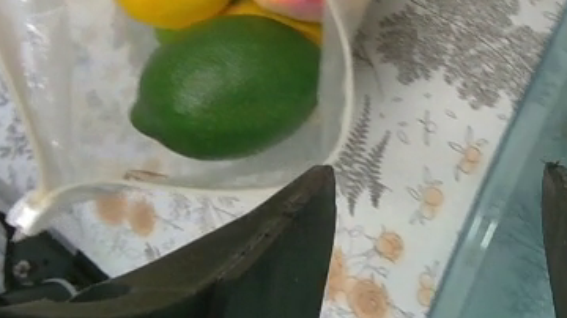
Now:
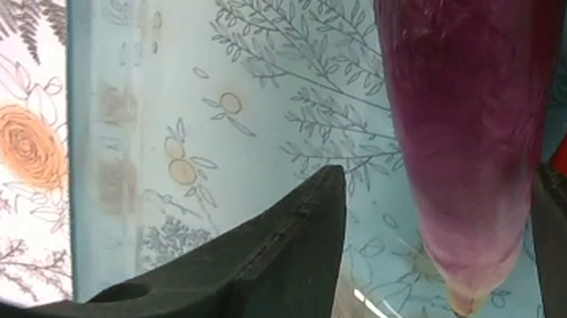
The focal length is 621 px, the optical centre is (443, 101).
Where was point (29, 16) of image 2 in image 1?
[357, 186]
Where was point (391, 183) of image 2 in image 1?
out of view
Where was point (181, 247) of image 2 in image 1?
out of view
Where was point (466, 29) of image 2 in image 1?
out of view
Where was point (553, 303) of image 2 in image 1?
on the gripper
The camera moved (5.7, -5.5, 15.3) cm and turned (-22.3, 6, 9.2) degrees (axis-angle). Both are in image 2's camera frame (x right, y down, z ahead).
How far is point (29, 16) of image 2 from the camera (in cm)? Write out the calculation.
Same point in image 1: (357, 186)
Lens distortion: too large to triangulate
Estimated depth ≈ 23.1 cm
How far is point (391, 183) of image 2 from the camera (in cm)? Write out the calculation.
Same point in image 1: out of view, so can't triangulate
Estimated depth ≈ 20.6 cm
